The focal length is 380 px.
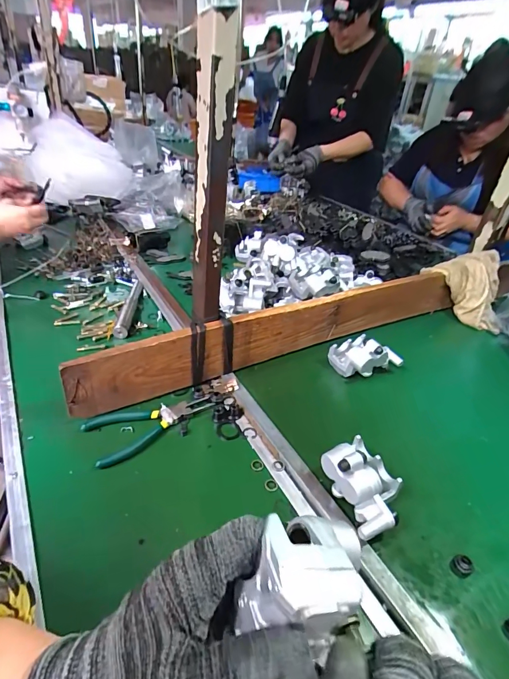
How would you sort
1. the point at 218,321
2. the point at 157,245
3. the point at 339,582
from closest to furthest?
the point at 339,582 → the point at 218,321 → the point at 157,245

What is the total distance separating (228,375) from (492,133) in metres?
1.20

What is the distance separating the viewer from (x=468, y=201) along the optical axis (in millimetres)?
1246

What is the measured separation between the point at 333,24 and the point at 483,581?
1.51 m

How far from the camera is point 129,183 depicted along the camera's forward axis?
1.14 m

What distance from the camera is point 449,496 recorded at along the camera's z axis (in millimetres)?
459

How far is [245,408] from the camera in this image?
0.54 meters

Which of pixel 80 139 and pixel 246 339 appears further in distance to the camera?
pixel 80 139

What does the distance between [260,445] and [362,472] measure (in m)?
0.14

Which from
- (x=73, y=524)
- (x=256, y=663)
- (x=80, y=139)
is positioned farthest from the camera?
(x=80, y=139)

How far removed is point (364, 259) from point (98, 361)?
728 millimetres

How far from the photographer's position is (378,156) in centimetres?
154.3

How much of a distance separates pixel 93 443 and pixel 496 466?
0.52 m

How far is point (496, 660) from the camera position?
33.2 centimetres

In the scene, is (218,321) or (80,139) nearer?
(218,321)

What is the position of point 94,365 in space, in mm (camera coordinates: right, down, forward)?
(-189, 31, 454)

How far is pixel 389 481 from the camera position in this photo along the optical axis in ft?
1.43

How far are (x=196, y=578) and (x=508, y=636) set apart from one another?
347 millimetres

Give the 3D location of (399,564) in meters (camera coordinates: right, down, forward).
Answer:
(0.147, 0.228, 0.389)

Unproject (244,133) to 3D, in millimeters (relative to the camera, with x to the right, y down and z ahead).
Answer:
(-46, -950, 1767)

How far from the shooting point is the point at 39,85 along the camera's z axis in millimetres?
1388

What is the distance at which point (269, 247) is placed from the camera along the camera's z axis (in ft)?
2.43

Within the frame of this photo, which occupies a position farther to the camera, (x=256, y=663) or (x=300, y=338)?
(x=300, y=338)
